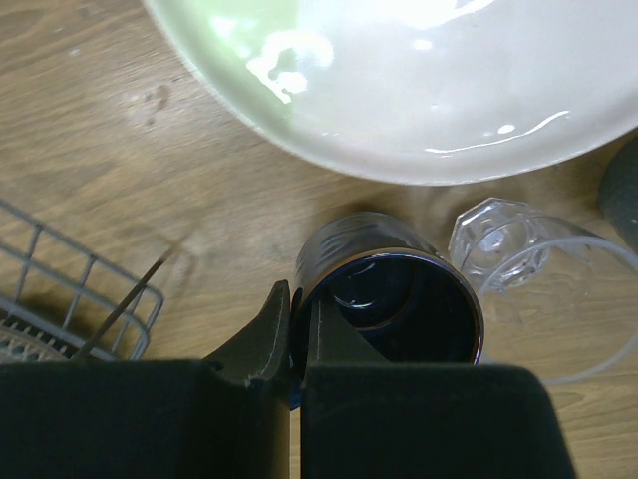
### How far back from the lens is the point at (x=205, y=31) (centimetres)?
13.2 cm

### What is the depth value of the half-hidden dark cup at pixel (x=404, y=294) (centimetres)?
18.1 cm

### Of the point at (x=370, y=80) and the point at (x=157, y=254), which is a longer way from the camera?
the point at (x=157, y=254)

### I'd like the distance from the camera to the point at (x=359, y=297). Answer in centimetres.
18.8 cm

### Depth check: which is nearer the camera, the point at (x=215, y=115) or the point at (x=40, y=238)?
the point at (x=215, y=115)

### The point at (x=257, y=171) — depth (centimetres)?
20.2 cm

